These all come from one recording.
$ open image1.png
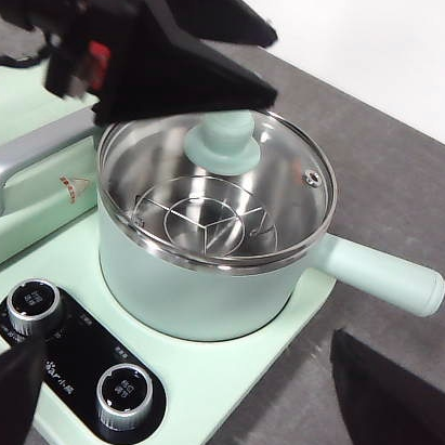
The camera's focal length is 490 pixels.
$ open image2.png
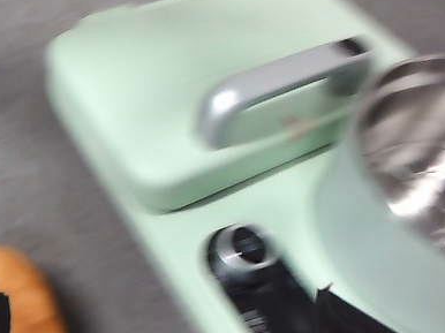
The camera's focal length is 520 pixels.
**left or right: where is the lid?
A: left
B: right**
A: left

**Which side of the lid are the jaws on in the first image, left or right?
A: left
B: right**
B: right

